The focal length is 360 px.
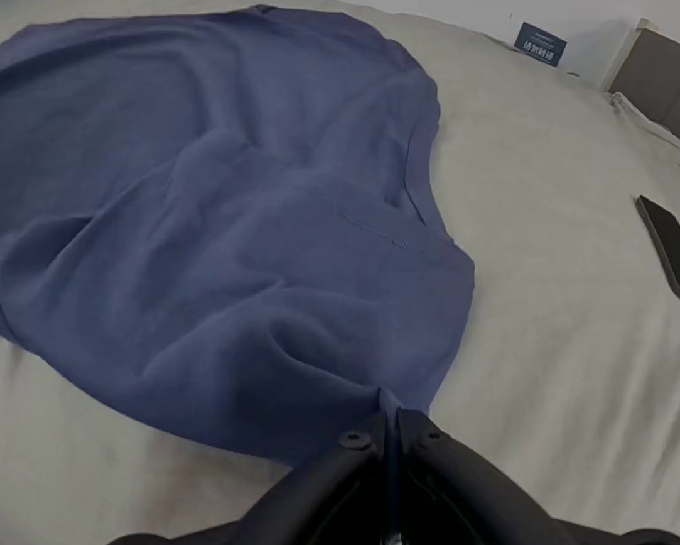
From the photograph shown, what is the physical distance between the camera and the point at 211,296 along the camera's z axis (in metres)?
0.16

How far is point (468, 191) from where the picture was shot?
0.25 metres

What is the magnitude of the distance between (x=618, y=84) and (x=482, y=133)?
39.12 inches

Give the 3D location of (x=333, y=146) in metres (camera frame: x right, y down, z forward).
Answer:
(-0.006, -0.089, 0.245)

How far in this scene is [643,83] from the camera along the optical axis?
2.245 ft

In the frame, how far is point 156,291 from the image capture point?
0.16 meters

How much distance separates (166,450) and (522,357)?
174 mm

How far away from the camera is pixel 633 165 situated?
407 millimetres

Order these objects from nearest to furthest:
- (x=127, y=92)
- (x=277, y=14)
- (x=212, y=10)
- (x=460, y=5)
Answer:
(x=127, y=92) < (x=277, y=14) < (x=212, y=10) < (x=460, y=5)

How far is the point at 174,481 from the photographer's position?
0.12 meters

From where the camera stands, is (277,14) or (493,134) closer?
(493,134)

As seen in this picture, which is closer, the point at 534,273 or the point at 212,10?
the point at 534,273

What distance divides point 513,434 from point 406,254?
0.352 ft

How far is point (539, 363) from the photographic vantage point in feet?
0.54

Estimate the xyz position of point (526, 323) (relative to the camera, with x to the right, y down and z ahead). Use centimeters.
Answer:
(10.4, 3.0, 18.1)

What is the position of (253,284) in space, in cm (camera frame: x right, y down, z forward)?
(-4.0, 0.6, 16.5)

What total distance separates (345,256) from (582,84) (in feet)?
3.30

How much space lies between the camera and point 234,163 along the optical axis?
0.682 feet

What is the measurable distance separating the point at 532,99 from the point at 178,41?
0.51 meters

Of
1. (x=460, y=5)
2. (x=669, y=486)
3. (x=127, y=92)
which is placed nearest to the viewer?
(x=669, y=486)

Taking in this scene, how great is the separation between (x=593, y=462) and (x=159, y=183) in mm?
277

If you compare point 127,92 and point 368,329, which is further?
point 127,92

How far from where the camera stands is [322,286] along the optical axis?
170 mm
